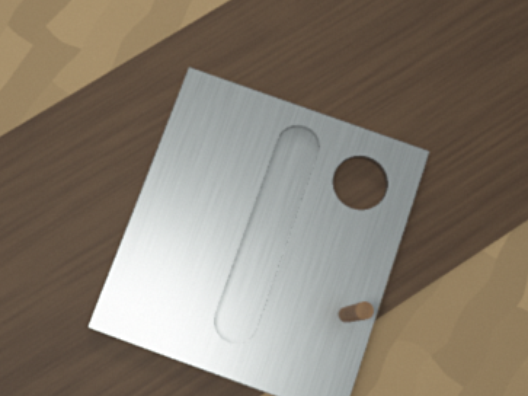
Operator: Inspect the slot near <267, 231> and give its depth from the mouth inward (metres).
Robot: 0.006
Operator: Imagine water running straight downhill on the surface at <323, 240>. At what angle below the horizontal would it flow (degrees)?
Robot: 0
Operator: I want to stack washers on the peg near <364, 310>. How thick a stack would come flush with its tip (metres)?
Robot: 0.061
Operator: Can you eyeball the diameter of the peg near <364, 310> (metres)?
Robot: 0.009
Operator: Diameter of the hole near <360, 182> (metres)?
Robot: 0.034
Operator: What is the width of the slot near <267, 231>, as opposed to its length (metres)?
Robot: 0.026
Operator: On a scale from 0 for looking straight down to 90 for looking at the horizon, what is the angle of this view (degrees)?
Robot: 11
